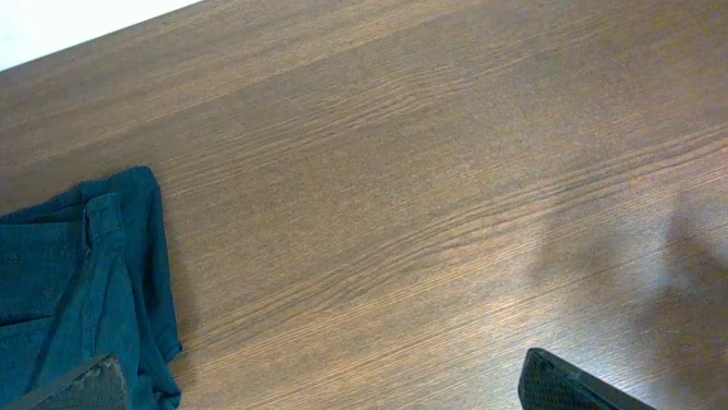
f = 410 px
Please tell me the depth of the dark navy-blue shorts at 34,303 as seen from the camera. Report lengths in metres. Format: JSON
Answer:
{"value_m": 0.383}
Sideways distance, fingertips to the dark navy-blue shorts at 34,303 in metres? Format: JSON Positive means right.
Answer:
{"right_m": -0.274}
